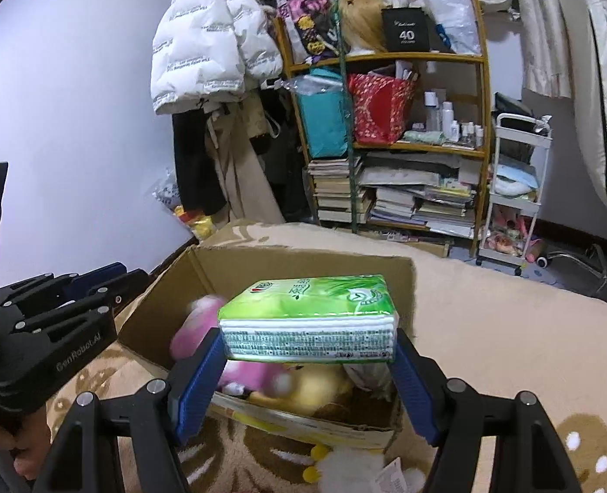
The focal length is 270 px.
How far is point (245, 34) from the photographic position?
65.5 centimetres

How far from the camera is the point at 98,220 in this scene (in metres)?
0.891

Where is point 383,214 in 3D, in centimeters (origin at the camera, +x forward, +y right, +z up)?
(103.7, 31.9, 13.0)

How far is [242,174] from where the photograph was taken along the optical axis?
3.490 ft

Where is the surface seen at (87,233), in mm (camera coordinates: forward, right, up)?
(860, -907, 69)

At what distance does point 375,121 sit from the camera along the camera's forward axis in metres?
0.830

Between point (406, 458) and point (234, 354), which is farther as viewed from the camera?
point (406, 458)

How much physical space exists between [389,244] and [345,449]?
34.5 cm

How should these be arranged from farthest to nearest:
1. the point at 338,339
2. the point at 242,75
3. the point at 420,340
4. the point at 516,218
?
1. the point at 516,218
2. the point at 242,75
3. the point at 420,340
4. the point at 338,339

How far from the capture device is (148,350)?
22.9 cm

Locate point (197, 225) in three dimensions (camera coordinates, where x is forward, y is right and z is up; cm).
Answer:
(113.9, -47.4, 9.6)

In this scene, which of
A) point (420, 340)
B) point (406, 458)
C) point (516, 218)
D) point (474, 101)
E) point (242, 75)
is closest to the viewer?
point (406, 458)

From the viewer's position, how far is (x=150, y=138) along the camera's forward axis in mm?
1002

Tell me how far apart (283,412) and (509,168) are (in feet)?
3.269

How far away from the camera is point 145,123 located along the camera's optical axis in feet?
3.156

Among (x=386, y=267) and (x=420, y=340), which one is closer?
(x=386, y=267)

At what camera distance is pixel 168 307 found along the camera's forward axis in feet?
0.863

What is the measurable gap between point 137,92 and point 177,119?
31.7 centimetres

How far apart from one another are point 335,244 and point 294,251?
222 millimetres

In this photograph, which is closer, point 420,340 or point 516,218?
point 420,340

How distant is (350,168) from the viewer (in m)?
0.870

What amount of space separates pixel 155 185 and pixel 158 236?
0.815 ft

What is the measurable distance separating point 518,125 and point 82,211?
1.594m
